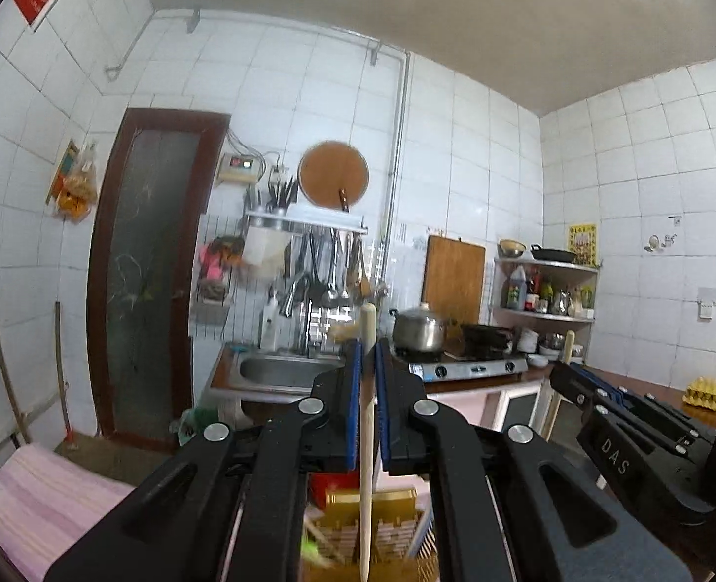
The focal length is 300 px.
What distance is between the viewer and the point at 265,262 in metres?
1.279

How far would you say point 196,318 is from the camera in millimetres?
1337

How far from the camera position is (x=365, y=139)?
153.3cm

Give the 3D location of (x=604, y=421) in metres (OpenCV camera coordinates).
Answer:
(0.101, 0.056, 0.087)

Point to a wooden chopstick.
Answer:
(366, 453)

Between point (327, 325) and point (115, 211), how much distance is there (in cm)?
127.5

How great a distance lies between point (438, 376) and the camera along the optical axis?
117.0 cm

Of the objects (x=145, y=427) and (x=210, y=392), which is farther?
(x=145, y=427)

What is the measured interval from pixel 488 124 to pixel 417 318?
158.3 cm

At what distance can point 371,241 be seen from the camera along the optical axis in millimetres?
1574

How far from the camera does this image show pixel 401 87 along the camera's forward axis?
1.568 m

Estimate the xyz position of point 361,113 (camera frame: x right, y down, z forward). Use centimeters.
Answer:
(1.5, -100.0, 151.4)

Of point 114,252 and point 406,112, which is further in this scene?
point 406,112

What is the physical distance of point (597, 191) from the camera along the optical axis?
1.539 metres

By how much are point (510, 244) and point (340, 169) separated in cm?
116.7

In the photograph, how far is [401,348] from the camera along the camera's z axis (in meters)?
1.319

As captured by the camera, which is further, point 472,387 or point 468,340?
point 468,340

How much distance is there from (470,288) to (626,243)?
112.2 centimetres
